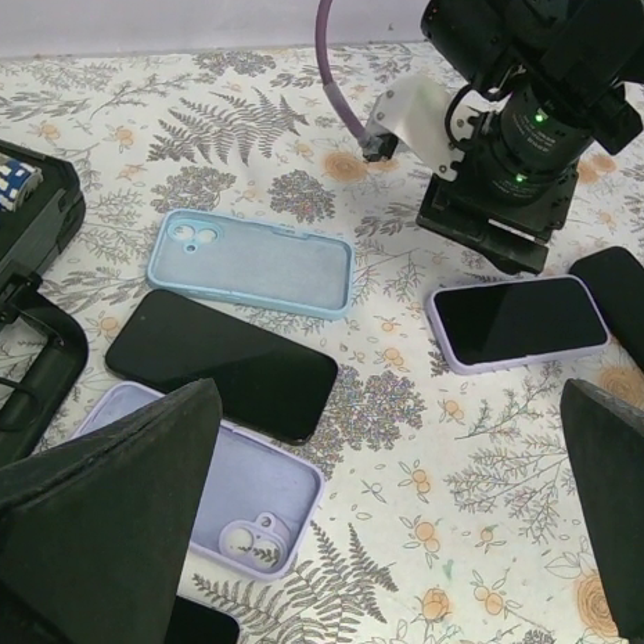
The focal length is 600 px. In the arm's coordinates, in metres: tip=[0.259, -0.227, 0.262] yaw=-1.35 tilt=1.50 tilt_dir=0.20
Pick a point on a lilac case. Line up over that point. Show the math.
Lilac case: at (464, 370)
Spot straight below the gripper: (279, 593)
Error right in the picture ≈ 0.122 m
Error up in the picture ≈ 0.163 m
Picture right, in the arm's axes = (cos(yaw), sin(yaw)) = (cos(-1.35), sin(-1.35)) = (0.219, -0.976)
Picture up, in the arm's axes = (-sin(yaw), cos(yaw)) = (0.976, 0.219)
Move = error right × picture right + error up × picture up = 0.122 × (0.219, -0.976) + 0.163 × (0.976, 0.219) = (0.186, -0.083) m
New position = tip + move = (0.259, -0.227) + (0.186, -0.083) = (0.445, -0.310) m
Distance to move = √(0.186² + (-0.083)²) = 0.204 m
Lined up already (within 0.02 m)? 0.204 ≥ 0.02, so no
